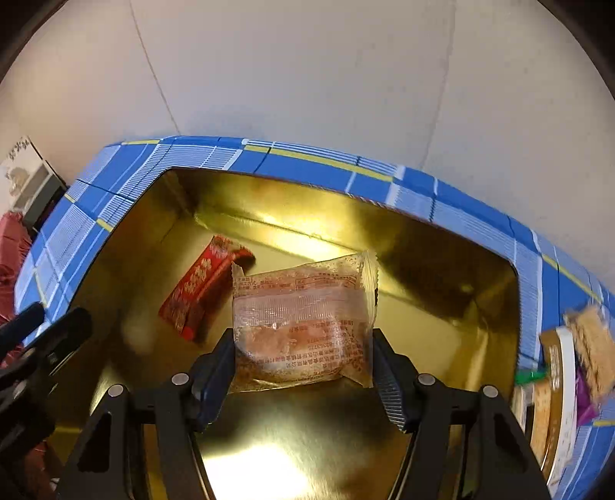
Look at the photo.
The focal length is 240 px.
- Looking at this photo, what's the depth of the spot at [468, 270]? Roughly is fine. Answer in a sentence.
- The range from the camera to the spot at [468, 270] is 123 millimeters.
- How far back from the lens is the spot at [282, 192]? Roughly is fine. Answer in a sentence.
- Looking through the camera, the spot at [282, 192] is about 150 millimeters away.
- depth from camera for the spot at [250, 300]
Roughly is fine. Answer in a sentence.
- Along the camera's viewing axis, the spot at [250, 300] is 115 millimeters out.
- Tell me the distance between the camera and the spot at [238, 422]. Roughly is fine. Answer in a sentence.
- The range from the camera to the spot at [238, 422] is 124 millimeters.
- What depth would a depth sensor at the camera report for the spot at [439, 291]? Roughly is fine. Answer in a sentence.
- Along the camera's viewing axis, the spot at [439, 291] is 146 millimeters out.
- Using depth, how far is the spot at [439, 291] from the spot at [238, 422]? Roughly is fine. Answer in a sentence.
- The distance separating the spot at [439, 291] and the spot at [238, 422] is roughly 161 millimeters.
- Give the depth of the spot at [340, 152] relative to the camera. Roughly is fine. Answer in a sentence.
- The range from the camera to the spot at [340, 152] is 213 millimeters.
